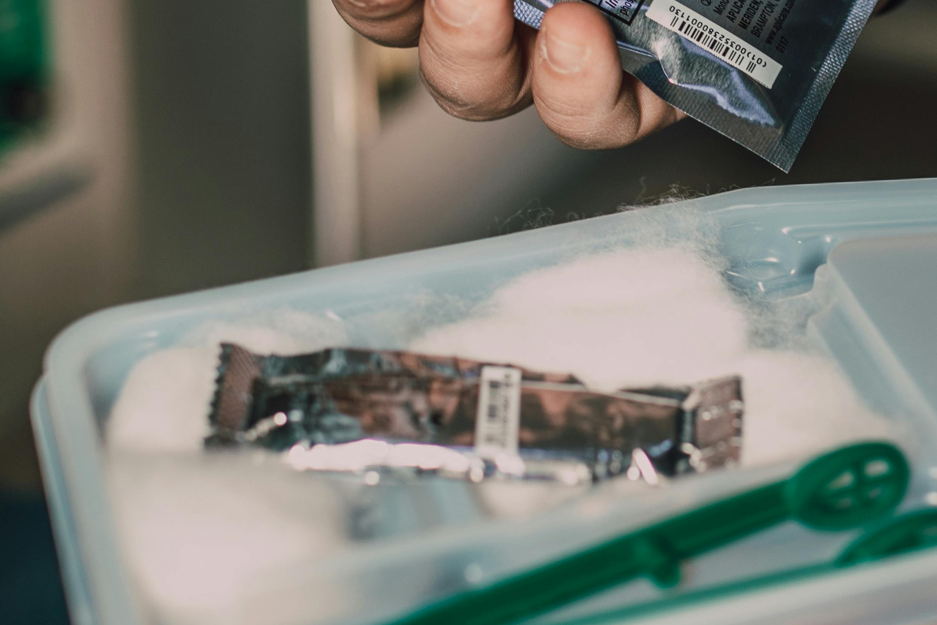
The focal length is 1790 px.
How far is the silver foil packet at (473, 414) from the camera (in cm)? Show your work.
Edge pixels: (209, 397), (740, 435)
Real size ≈ 11.5 cm
Apparent size = sqrt((740 - 209)^2 + (435 - 397)^2) = 532 px
Distance = focal length * real size / apparent size = 1790 * 11.5 / 532 = 38.7 cm
